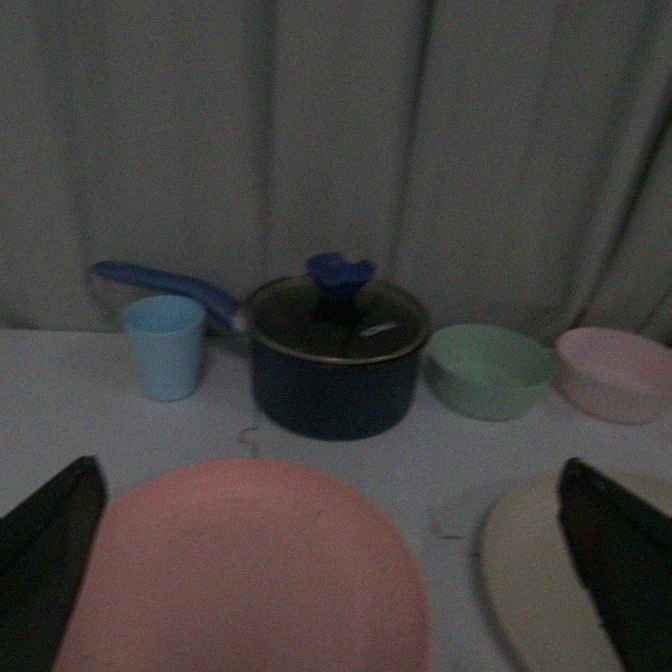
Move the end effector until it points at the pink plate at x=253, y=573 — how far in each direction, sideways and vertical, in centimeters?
1.8 cm to the left, 25.6 cm down.
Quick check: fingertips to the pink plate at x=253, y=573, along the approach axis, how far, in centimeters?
17.4 cm.
